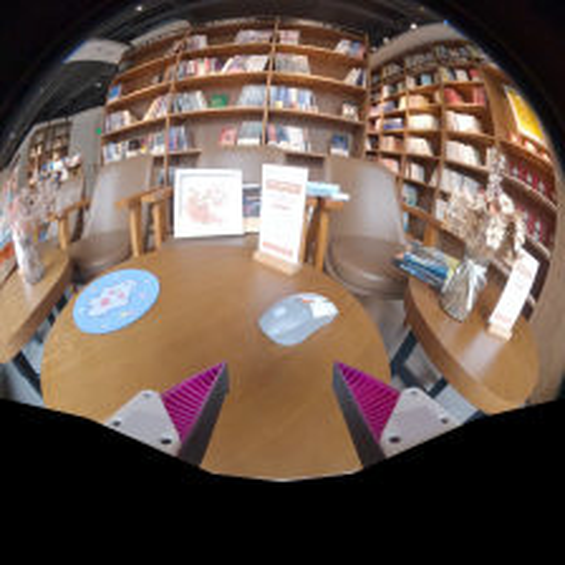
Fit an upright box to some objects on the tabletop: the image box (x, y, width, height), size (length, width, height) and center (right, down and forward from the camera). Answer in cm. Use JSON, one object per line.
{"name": "gray computer mouse", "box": [260, 293, 78, 53], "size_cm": [11.2, 5.2, 3.9], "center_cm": [2.6, 5.2, 31.9]}

